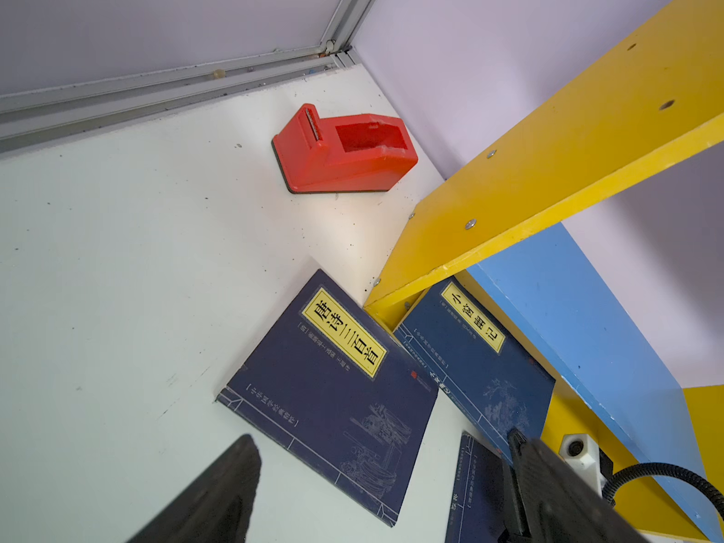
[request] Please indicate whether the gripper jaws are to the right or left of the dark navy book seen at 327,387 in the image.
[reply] right
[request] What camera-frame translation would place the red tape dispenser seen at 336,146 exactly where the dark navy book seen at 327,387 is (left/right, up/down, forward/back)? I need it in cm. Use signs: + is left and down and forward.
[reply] (+0.2, +22.1, -3.6)
